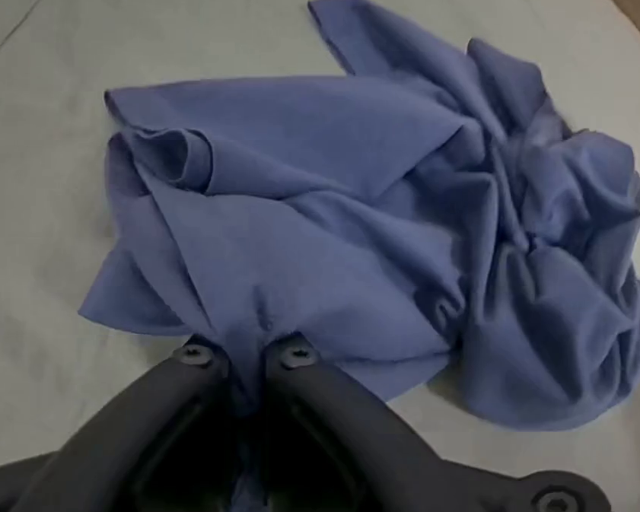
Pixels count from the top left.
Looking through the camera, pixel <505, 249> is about 8.4 in away.
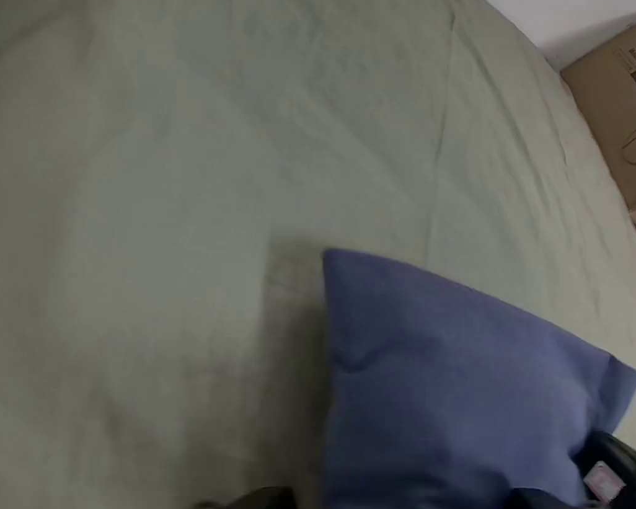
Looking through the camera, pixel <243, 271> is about 4.7 in away.
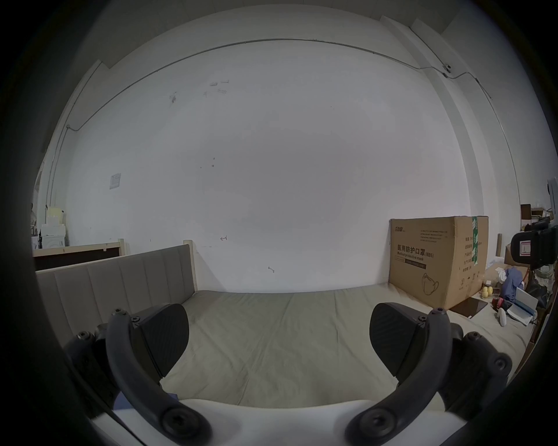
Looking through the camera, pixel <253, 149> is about 43.9 in away.
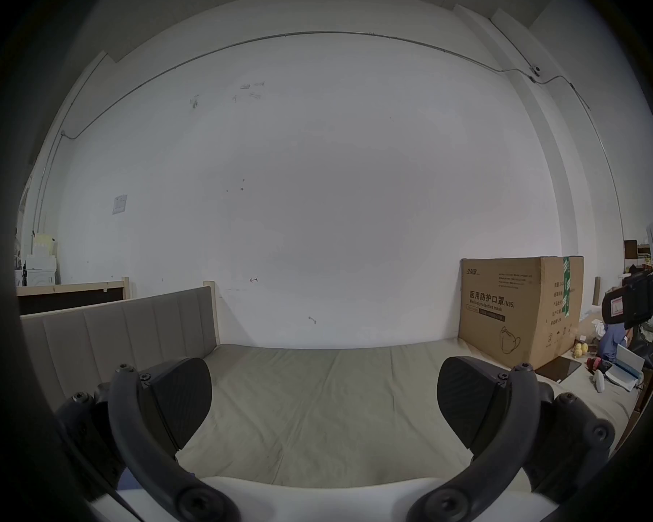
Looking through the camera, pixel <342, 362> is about 35.6 in away.
